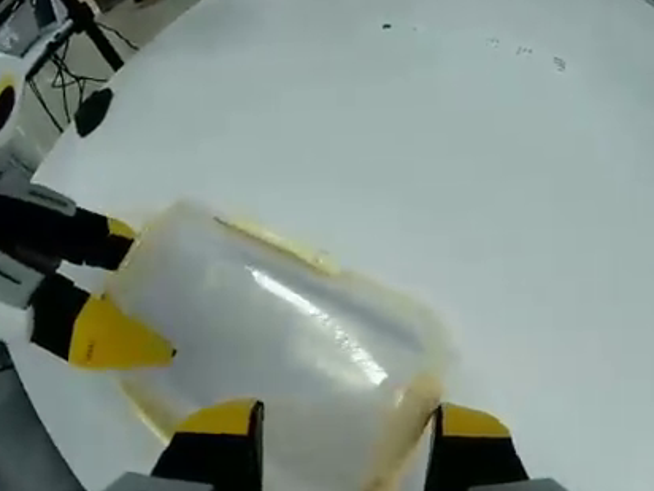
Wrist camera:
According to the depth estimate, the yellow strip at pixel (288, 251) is 23.5 centimetres from the camera.
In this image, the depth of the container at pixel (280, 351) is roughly 20.0 centimetres.
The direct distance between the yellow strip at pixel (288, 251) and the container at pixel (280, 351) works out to 7.1 centimetres.
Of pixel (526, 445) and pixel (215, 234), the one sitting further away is pixel (215, 234).
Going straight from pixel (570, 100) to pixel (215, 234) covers 35.5 centimetres.
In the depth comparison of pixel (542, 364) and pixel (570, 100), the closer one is pixel (542, 364).
